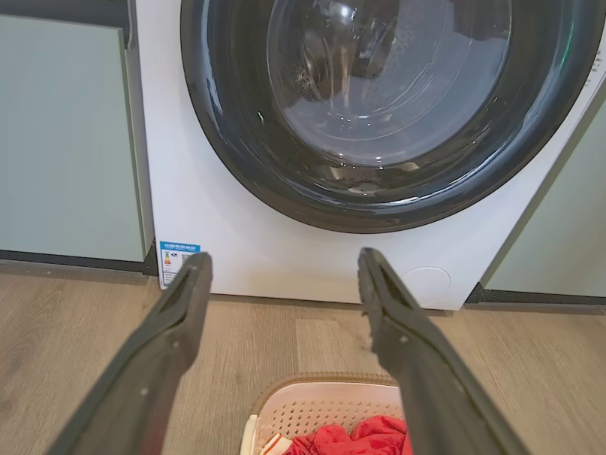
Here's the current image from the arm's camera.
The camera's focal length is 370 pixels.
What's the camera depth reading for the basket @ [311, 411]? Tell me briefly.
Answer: Close to 49.4 cm.
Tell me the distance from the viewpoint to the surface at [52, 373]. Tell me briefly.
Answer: Depth: 56.2 cm.
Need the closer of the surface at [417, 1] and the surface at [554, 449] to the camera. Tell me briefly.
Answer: The surface at [417, 1] is in front.
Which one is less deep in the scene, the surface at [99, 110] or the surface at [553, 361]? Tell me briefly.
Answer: The surface at [99, 110], it seems.
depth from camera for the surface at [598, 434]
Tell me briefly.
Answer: It's about 63.6 cm away.
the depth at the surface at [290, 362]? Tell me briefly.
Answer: Estimated at 64.5 cm.
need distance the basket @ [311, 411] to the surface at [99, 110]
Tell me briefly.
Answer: That's roughly 48.8 cm.
